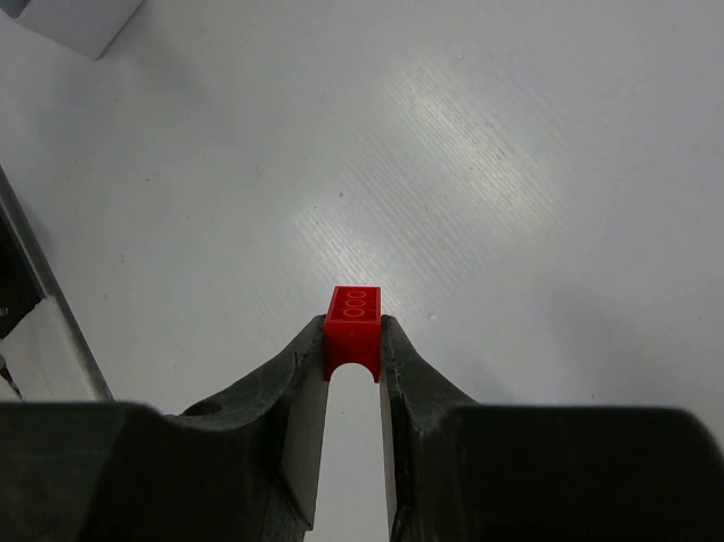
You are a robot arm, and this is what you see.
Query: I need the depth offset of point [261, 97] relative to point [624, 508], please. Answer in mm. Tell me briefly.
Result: 325 mm.
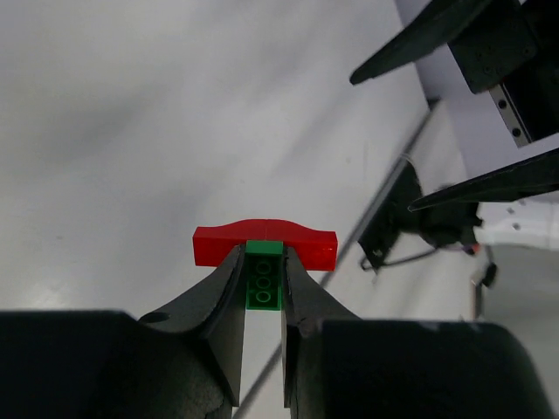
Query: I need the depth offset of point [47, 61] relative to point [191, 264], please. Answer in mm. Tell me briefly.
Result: -95 mm.
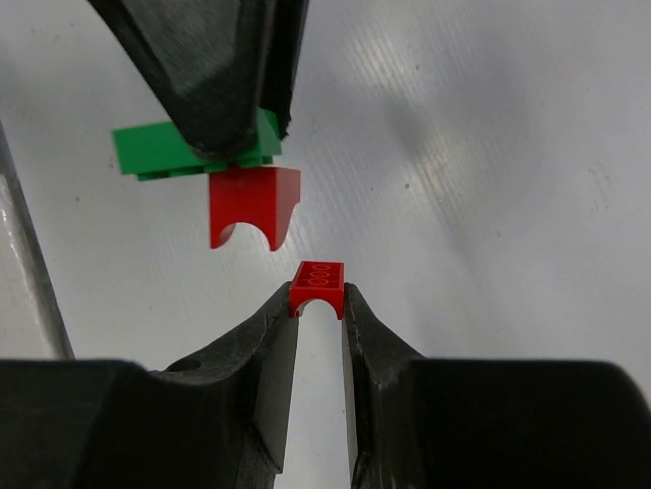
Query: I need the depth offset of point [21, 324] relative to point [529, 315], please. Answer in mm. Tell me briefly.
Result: 66 mm.
